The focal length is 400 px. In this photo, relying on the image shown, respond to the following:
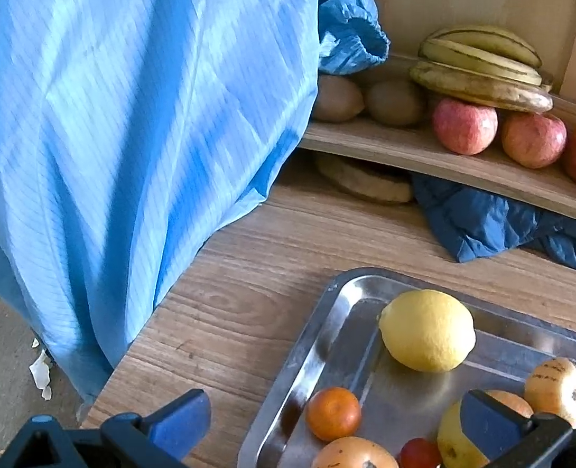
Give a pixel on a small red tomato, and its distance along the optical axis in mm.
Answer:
[419, 458], 177 mm

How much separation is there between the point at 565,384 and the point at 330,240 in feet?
0.741

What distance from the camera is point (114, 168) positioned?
25.7cm

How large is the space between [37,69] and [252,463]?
24.7cm

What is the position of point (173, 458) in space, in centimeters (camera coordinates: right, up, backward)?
(-2.6, -4.7, -7.0)

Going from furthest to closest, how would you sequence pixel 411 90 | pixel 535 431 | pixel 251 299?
pixel 411 90
pixel 251 299
pixel 535 431

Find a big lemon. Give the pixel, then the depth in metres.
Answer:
(427,330), 0.212 metres

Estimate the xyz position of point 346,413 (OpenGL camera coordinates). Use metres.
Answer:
(0.031, -0.099, -0.195)

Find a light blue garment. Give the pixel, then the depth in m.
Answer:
(94, 117), 0.224 m

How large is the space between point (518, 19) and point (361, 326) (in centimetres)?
34.2

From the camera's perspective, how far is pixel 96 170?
0.243 metres

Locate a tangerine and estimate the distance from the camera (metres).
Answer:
(334, 413), 0.195 metres

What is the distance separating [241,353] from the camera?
25.5 centimetres

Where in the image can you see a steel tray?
[332, 312]

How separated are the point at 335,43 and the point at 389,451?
0.351 meters

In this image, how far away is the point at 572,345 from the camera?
0.231m

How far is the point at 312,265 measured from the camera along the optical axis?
31.8 cm

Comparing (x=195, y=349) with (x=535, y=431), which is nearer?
(x=535, y=431)

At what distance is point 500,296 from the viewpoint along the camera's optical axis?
287 mm

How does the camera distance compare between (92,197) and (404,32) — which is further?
(404,32)

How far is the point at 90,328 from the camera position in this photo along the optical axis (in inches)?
12.19

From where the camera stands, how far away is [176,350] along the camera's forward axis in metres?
0.257
